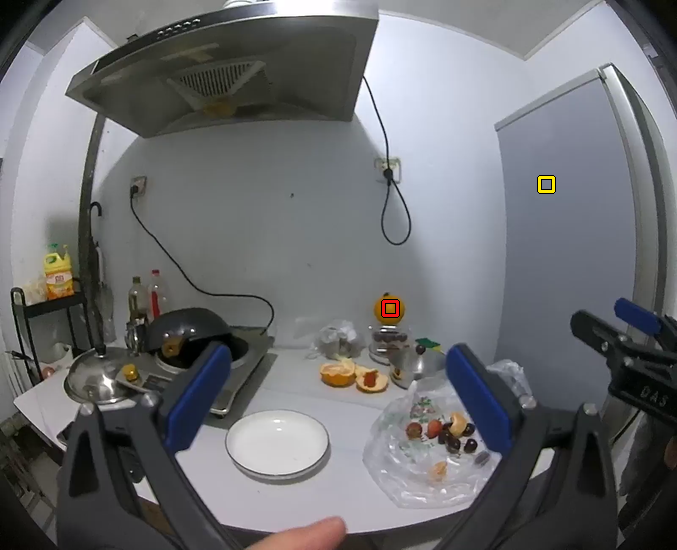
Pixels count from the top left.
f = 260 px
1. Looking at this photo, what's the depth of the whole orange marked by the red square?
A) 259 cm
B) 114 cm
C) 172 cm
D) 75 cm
D) 75 cm
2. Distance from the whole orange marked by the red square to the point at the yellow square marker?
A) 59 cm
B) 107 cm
A) 59 cm
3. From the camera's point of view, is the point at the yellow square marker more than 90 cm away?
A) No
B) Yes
A) No
